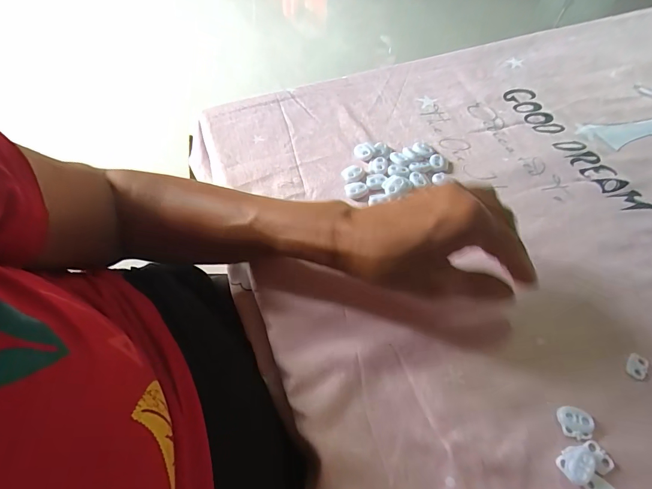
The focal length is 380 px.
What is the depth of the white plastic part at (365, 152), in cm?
39.1
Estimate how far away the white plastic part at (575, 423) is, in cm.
24.7
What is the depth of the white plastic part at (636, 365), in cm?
27.0
